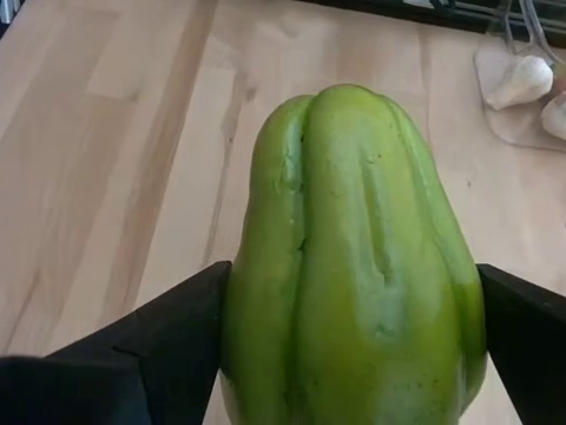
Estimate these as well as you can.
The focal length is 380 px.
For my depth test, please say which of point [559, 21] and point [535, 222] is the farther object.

Point [559, 21].

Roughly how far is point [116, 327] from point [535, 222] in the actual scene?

Around 37.7 cm.

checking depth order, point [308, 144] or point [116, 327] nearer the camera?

Point [116, 327].

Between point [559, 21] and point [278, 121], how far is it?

Around 55.0 cm.

